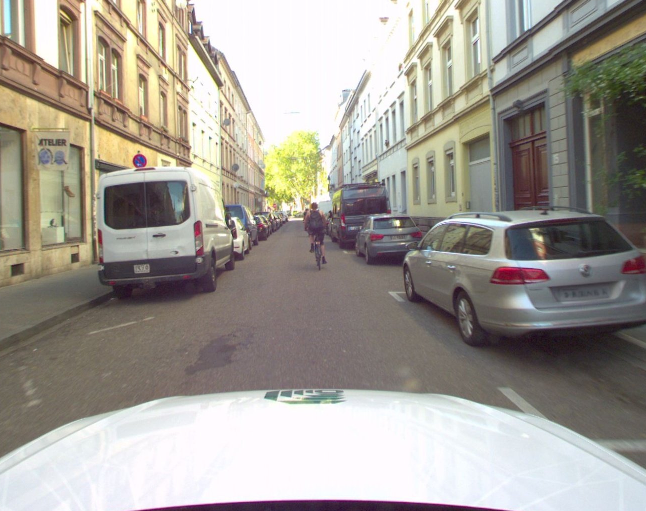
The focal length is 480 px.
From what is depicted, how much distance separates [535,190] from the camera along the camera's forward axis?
12.2 metres

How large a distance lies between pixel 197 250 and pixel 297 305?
7.62 ft

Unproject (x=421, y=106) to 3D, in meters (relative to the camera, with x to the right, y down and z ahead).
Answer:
(4.39, -6.73, 21.68)

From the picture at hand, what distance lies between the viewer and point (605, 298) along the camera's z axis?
16.3 feet

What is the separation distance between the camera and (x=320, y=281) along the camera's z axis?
10628 millimetres

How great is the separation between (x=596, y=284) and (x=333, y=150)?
7279cm

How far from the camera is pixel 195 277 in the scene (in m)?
9.83

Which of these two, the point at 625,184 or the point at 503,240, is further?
the point at 625,184

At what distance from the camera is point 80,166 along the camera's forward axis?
13.6 metres

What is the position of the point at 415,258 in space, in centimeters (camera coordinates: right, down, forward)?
(140, 3, 761)

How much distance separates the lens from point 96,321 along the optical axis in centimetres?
773

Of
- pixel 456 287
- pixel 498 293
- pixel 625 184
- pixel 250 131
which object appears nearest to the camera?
pixel 498 293

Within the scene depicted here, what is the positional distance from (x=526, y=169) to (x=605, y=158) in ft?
12.1

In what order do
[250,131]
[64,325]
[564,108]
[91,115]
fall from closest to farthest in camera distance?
1. [64,325]
2. [564,108]
3. [91,115]
4. [250,131]

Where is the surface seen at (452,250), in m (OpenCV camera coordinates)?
(1.63, -0.08, 6.32)

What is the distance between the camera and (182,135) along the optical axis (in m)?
25.6

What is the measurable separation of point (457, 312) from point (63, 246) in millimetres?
10706

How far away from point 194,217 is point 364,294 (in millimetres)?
3445

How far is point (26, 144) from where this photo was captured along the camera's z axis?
10.7 meters

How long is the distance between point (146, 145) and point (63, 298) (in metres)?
11.7

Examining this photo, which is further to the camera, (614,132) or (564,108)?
(564,108)

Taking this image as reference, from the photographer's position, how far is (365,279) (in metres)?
11.0
